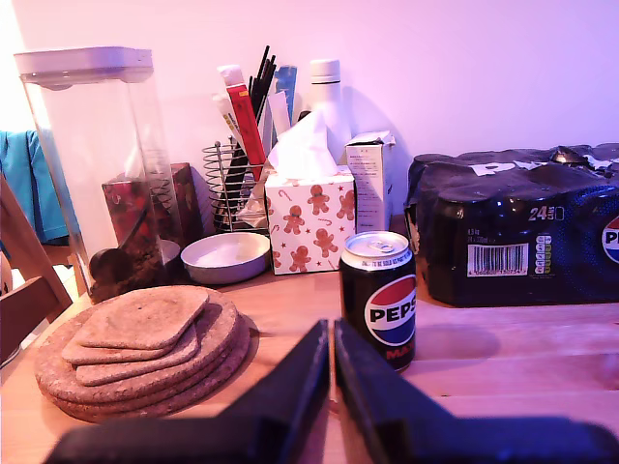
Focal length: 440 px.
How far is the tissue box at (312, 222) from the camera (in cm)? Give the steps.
Actual size ≈ 12.3 cm
Edge pixels: (308, 179), (318, 271)
Size in pixels = √((318 − 308)² + (271 − 179)²) = 93 px
Depth = focal length × actual size ÷ size in pixels = 440 × 12.3 ÷ 93 = 58.2 cm
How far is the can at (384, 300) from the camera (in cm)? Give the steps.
Actual size ≈ 5.9 cm
Edge pixels: (341, 300), (415, 300)
Size in pixels = 415 − 341 = 74 px
Depth = focal length × actual size ÷ size in pixels = 440 × 5.9 ÷ 74 = 35.1 cm
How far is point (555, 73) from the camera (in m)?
0.626
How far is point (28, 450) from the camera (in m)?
0.333
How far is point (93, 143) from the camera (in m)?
0.450
